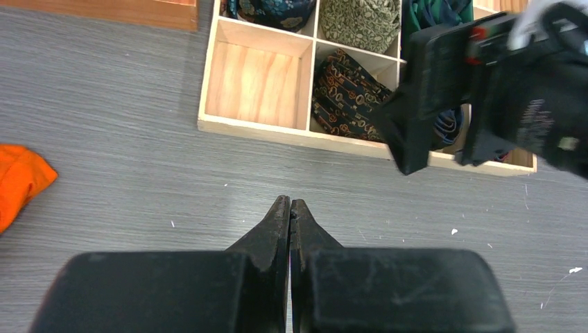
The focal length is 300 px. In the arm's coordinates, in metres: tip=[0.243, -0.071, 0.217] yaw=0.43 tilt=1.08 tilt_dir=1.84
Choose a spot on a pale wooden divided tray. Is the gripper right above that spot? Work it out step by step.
Pale wooden divided tray: at (262, 58)
Going straight down, the gripper lands at: (241, 215)
Offset right in the image ≈ 0.018 m
Offset up in the image ≈ 0.188 m
Image right, in the arm's axes = (cos(yaw), sin(yaw)) = (cos(0.43), sin(0.43)) = (0.909, 0.417)
Image up, in the arm's axes = (-sin(yaw), cos(yaw)) = (-0.417, 0.909)
Move = offset right * image right + offset up * image up = 0.018 * (0.909, 0.417) + 0.188 * (-0.417, 0.909) = (-0.062, 0.178) m
Goal = tip + move = (0.243, -0.071) + (-0.062, 0.178) = (0.181, 0.107) m
Distance to move = sqrt((-0.062)^2 + 0.178^2) = 0.188 m
Lined up (within 0.02 m)? 0.188 >= 0.02, so no
